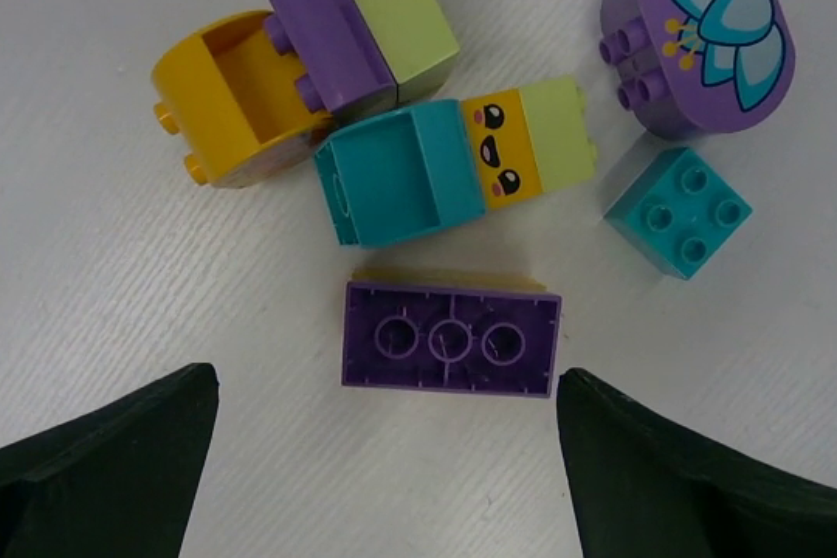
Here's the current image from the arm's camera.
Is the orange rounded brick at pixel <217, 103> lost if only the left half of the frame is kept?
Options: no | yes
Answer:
no
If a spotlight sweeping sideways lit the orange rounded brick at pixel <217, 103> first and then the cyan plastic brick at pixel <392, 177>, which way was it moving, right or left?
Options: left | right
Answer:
right
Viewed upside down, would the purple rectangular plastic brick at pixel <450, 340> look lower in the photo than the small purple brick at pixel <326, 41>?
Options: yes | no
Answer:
no
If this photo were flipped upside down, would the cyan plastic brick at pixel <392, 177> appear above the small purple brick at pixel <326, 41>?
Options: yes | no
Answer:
yes
